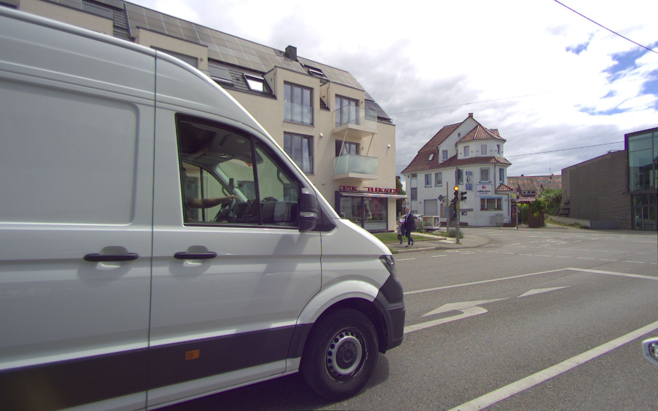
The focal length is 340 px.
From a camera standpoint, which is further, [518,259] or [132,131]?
[518,259]

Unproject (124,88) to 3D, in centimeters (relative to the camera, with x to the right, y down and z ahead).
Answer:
(-125, -70, 205)

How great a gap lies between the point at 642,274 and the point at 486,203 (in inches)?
1349

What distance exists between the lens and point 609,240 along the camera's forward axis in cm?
1834

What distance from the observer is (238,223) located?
236 centimetres

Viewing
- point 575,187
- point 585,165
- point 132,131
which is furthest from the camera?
point 575,187

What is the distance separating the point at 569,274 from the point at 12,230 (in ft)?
33.7

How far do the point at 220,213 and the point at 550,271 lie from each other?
378 inches

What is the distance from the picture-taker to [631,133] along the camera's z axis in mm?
34652

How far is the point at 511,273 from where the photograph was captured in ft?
28.2

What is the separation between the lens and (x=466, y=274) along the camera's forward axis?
8.57m

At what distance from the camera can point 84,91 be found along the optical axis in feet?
6.34

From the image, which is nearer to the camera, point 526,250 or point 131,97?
point 131,97

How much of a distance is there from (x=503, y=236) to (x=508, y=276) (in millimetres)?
15678

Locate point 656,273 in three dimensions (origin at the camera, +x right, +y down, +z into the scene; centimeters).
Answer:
(822, 160, 854)

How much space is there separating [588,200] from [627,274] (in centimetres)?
4048

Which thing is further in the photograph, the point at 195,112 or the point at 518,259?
the point at 518,259

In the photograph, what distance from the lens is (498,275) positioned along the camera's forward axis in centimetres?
841

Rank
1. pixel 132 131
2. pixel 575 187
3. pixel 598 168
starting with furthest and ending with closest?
pixel 575 187 → pixel 598 168 → pixel 132 131

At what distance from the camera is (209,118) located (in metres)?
2.30

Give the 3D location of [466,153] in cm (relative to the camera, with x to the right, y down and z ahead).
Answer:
(1679, -651, 4207)

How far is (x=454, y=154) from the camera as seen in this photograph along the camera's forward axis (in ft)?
143

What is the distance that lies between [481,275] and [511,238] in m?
15.1
